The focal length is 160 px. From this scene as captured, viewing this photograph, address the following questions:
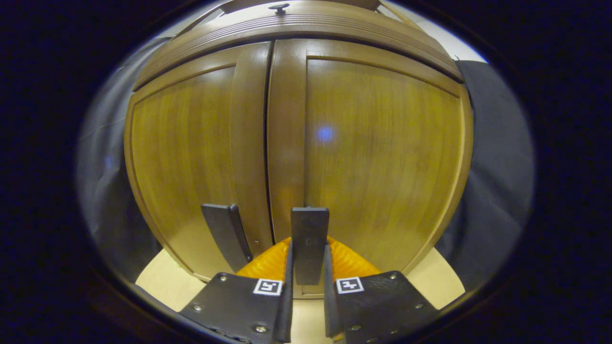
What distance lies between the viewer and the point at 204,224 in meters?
0.164

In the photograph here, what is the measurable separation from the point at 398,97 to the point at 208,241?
0.314m

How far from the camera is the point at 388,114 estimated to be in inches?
4.49

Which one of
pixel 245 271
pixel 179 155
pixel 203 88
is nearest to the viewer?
pixel 245 271

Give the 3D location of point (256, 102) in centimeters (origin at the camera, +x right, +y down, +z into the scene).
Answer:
(-4.1, -6.8, 10.8)

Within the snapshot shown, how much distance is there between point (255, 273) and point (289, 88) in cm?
15.2

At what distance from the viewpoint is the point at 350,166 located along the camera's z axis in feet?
0.443

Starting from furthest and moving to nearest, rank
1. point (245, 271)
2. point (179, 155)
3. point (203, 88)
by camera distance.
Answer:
point (179, 155), point (203, 88), point (245, 271)

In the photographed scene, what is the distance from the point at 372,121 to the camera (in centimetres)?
11.8

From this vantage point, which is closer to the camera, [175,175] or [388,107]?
[388,107]

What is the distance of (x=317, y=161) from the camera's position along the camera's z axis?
0.132m

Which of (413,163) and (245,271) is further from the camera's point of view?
(413,163)

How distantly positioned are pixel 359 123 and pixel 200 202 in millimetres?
196

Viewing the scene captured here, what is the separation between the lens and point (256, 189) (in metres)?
0.139

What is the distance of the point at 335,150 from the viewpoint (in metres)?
0.129

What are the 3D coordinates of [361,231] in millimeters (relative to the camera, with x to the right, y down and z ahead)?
(66, 77, 168)

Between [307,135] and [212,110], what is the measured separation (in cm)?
9.6

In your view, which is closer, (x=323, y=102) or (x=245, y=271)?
(x=245, y=271)

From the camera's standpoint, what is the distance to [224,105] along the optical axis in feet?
0.362

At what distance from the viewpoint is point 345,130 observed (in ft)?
0.400

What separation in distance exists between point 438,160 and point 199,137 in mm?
260

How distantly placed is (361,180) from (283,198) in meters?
0.077

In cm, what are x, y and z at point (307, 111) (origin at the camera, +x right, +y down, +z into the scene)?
(0.0, -6.0, 11.5)
